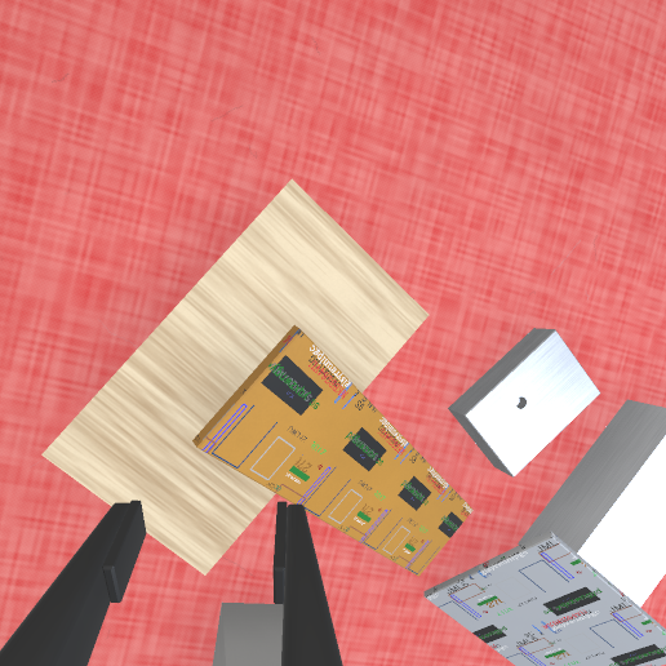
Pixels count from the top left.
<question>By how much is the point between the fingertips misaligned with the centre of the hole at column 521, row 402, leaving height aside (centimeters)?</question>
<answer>Approx. 16 cm</answer>
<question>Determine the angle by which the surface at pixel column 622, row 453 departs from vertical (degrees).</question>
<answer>Approx. 0°</answer>
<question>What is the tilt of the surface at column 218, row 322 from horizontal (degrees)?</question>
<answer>Approx. 0°</answer>
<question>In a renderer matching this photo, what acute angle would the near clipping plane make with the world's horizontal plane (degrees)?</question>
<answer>Approx. 15°</answer>
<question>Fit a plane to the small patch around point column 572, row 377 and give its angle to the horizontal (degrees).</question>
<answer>Approx. 0°</answer>
